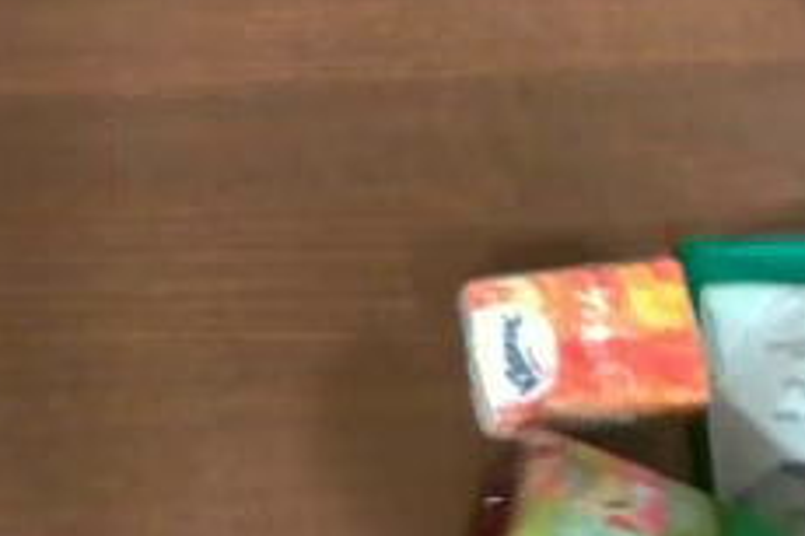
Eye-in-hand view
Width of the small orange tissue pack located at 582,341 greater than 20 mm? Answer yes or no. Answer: yes
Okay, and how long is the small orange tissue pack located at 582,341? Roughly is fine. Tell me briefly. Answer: Around 68 mm long.
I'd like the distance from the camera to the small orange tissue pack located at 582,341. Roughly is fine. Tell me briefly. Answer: The small orange tissue pack located at 582,341 sits about 350 mm away.
